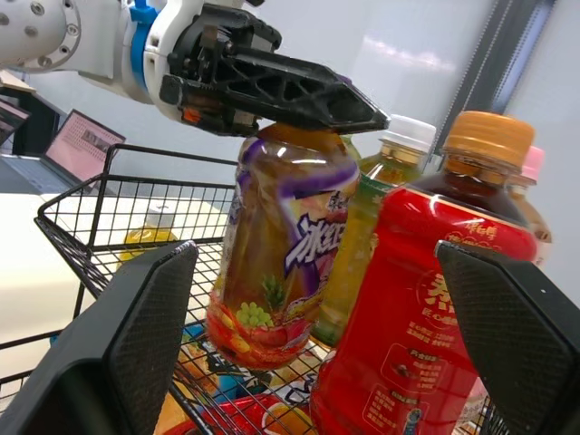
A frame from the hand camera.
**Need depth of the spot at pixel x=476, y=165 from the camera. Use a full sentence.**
Looking through the camera, the spot at pixel x=476, y=165 is about 0.149 metres away.

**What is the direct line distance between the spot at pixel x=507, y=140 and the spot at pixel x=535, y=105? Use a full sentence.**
The segment joining the spot at pixel x=507, y=140 and the spot at pixel x=535, y=105 has a length of 0.643 metres.

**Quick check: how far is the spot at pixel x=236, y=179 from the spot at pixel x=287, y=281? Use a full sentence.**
The distance of the spot at pixel x=236, y=179 from the spot at pixel x=287, y=281 is about 0.055 metres.

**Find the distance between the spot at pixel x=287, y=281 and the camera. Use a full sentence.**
Looking through the camera, the spot at pixel x=287, y=281 is about 0.174 metres away.

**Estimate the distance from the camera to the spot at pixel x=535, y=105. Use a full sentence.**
The picture puts the spot at pixel x=535, y=105 at a depth of 0.640 metres.

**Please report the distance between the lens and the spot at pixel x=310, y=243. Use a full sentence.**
The camera sees the spot at pixel x=310, y=243 at a depth of 0.169 metres.

